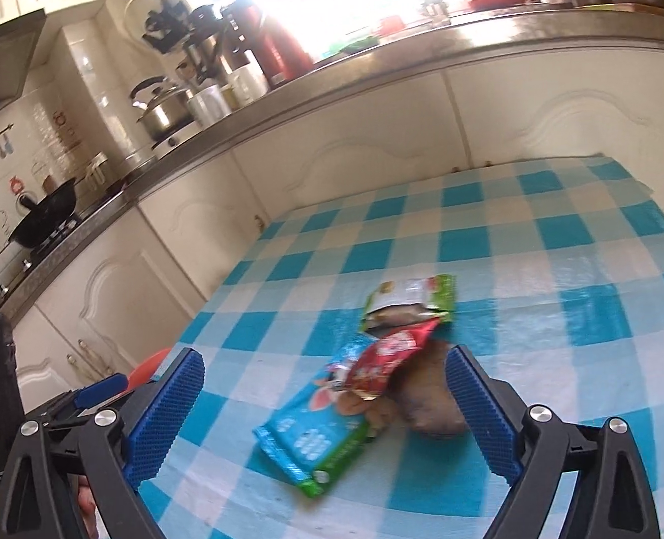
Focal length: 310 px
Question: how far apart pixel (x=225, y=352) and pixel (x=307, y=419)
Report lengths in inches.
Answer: 6.1 in

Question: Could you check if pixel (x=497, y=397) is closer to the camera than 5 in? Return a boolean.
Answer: true

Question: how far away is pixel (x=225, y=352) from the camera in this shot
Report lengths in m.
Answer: It's about 0.319 m away.

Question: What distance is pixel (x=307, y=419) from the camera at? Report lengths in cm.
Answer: That's 20.1 cm.

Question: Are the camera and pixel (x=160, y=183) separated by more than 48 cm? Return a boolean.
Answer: true

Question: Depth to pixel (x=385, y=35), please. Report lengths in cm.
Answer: Pixel (x=385, y=35) sits about 73.9 cm away.

